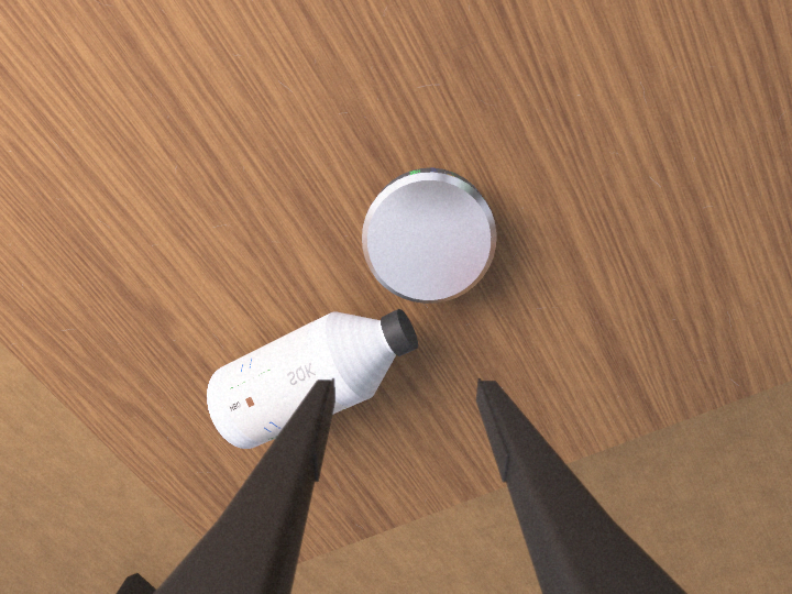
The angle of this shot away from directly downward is 23 degrees.
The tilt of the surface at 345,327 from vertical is 17 degrees.
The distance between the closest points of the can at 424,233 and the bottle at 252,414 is 0.9cm.
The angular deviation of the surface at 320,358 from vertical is 56 degrees.
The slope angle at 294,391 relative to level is 12 degrees.
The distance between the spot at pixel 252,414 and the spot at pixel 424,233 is 16.7cm.
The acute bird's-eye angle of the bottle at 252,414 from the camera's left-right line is 29 degrees.
